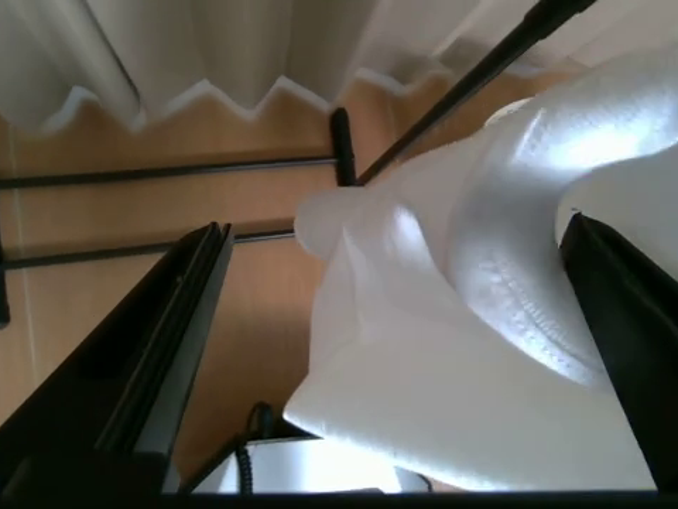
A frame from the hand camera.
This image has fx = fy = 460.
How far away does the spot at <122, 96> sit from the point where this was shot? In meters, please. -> ~0.911 meters.
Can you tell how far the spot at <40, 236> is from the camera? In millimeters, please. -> ~996 millimeters.
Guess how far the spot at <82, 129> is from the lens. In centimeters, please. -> ~103.9 centimeters.
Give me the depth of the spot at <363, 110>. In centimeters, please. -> ~117.6 centimeters.
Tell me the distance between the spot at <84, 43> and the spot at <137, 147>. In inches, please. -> ~13.4 inches.
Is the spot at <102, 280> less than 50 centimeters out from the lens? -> No.
